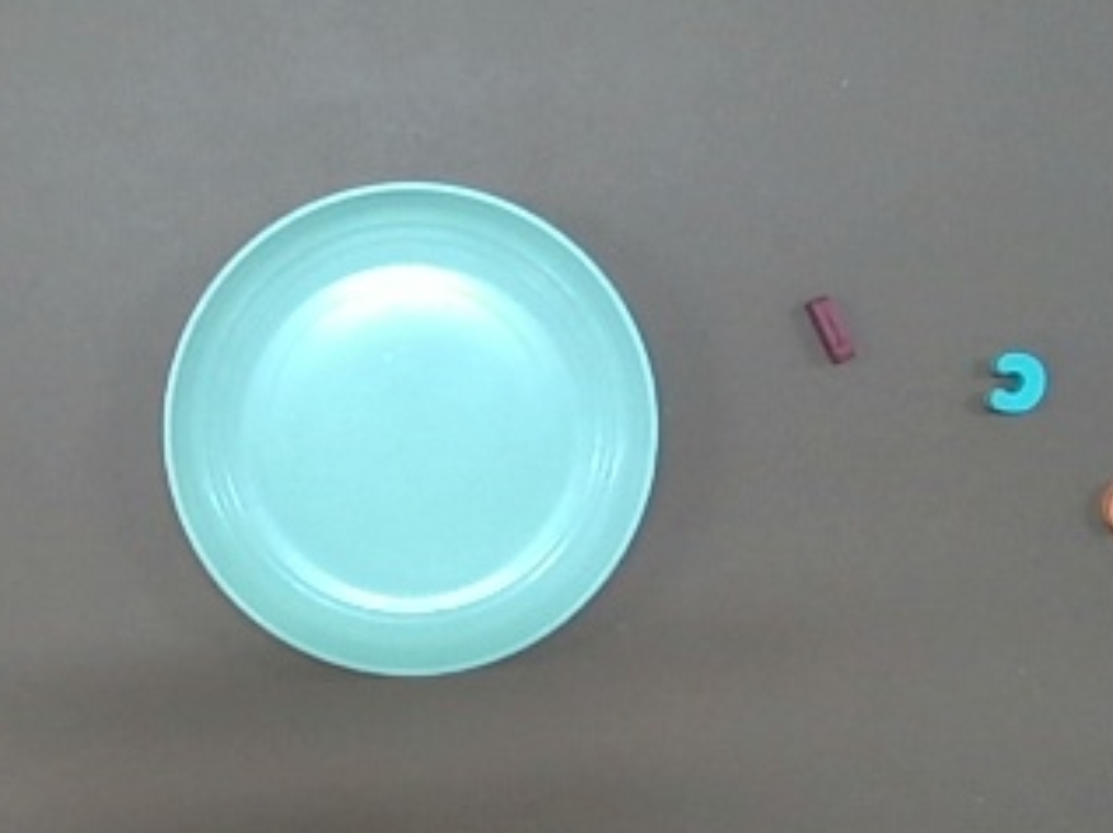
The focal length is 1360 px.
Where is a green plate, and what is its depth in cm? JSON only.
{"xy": [411, 428], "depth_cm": 55.9}
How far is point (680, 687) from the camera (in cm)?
58.2
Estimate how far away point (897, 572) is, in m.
0.574
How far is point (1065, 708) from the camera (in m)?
0.582
